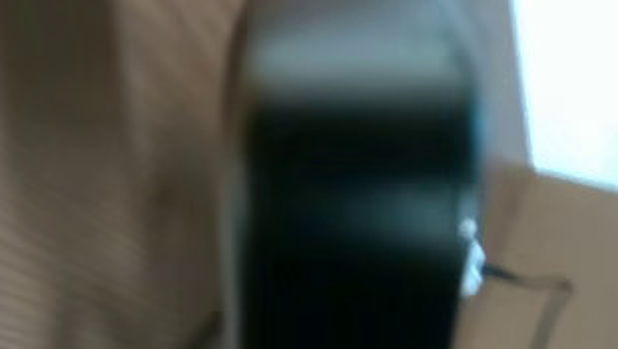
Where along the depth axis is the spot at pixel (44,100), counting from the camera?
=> 216 millimetres
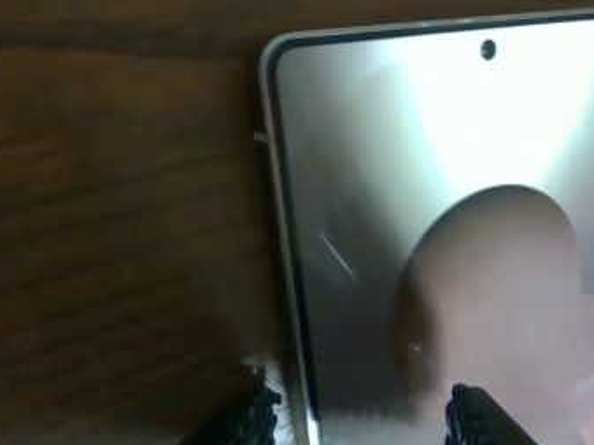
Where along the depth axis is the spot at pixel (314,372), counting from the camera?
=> 96 millimetres
